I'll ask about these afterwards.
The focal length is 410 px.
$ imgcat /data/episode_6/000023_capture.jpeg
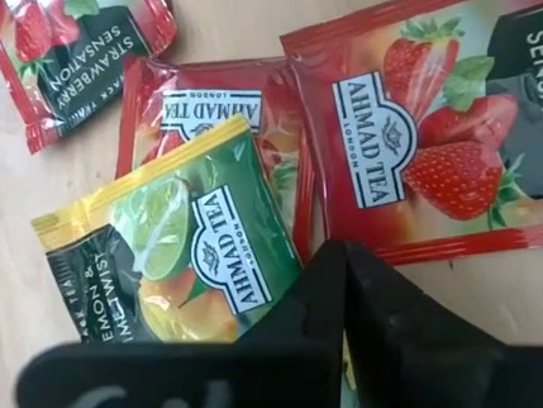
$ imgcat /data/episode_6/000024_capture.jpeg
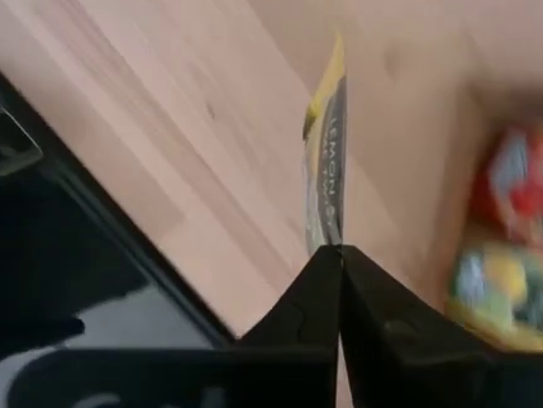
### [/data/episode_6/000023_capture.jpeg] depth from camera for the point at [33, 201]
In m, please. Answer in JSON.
{"answer_m": 0.132}

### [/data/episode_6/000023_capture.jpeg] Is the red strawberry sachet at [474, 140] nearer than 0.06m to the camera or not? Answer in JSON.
{"answer": false}

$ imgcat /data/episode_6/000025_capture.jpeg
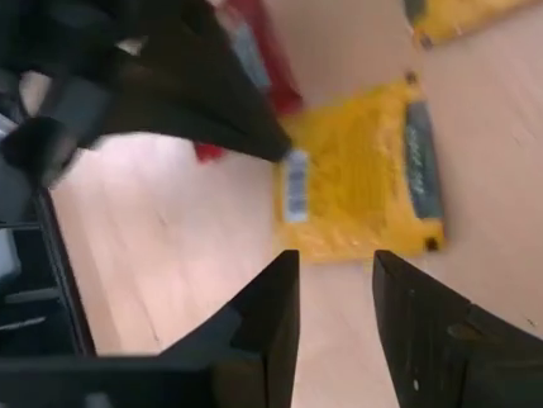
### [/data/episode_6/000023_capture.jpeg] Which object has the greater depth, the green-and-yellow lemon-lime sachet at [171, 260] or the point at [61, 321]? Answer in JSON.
{"answer": "point at [61, 321]"}

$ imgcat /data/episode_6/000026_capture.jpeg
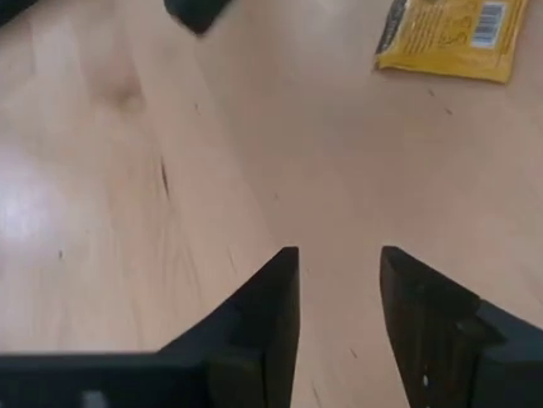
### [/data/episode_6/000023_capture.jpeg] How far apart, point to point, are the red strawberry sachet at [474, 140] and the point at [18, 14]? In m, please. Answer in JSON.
{"answer_m": 0.142}

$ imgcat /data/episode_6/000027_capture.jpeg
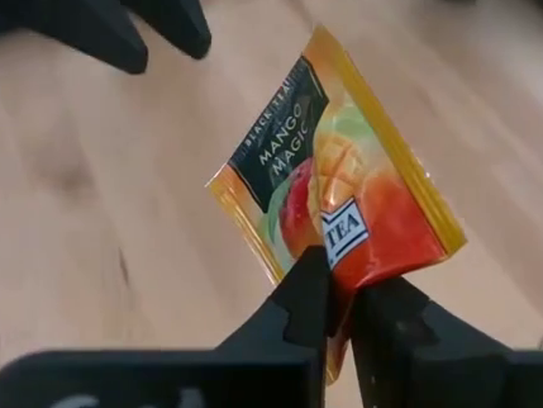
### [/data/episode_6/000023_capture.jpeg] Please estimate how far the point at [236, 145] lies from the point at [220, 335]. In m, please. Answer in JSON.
{"answer_m": 0.045}

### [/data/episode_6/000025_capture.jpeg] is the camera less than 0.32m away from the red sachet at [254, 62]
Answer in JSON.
{"answer": true}

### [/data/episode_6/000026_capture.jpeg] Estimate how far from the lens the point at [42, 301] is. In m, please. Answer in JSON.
{"answer_m": 0.272}

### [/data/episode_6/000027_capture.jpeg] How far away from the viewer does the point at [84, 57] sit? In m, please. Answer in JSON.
{"answer_m": 0.402}

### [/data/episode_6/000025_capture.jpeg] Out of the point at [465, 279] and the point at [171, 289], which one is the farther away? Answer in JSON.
{"answer": "point at [171, 289]"}

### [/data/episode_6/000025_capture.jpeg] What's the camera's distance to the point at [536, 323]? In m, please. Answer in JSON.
{"answer_m": 0.120}

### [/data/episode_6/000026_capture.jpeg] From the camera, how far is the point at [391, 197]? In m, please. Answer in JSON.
{"answer_m": 0.204}

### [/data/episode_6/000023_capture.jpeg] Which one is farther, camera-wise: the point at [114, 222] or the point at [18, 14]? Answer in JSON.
{"answer": "point at [18, 14]"}

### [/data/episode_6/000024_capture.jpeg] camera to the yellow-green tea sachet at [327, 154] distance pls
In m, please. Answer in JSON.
{"answer_m": 0.122}

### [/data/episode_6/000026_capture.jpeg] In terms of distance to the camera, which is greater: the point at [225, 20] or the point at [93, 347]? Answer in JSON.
{"answer": "point at [225, 20]"}

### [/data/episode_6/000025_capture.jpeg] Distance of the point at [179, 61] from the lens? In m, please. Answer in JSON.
{"answer_m": 0.158}

